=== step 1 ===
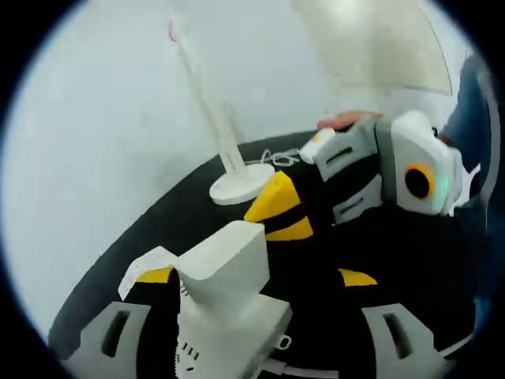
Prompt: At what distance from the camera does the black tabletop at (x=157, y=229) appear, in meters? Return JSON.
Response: {"estimate_m": 0.311}

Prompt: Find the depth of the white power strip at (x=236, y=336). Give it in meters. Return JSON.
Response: {"estimate_m": 0.080}

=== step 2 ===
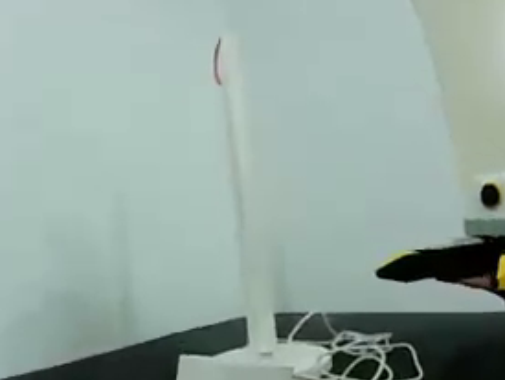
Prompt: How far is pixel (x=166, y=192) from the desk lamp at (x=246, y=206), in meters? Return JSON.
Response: {"estimate_m": 0.343}

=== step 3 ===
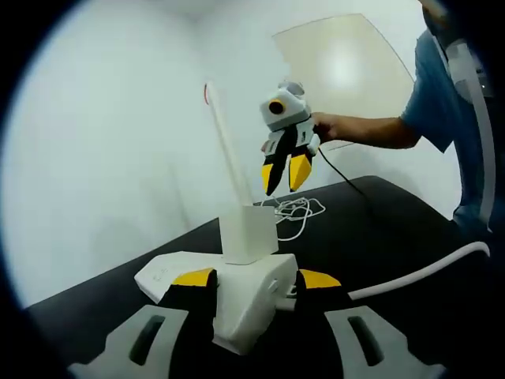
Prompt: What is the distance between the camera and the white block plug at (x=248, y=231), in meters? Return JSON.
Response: {"estimate_m": 0.143}

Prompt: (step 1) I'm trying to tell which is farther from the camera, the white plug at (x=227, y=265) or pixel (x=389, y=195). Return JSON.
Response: {"estimate": "pixel (x=389, y=195)"}

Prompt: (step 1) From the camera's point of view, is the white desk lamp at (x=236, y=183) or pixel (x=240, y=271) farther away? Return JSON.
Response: {"estimate": "white desk lamp at (x=236, y=183)"}

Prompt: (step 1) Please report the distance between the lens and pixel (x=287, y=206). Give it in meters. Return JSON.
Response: {"estimate_m": 0.125}

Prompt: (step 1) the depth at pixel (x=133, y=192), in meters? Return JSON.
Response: {"estimate_m": 0.408}

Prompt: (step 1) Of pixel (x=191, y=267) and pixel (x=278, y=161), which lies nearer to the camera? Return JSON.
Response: {"estimate": "pixel (x=191, y=267)"}

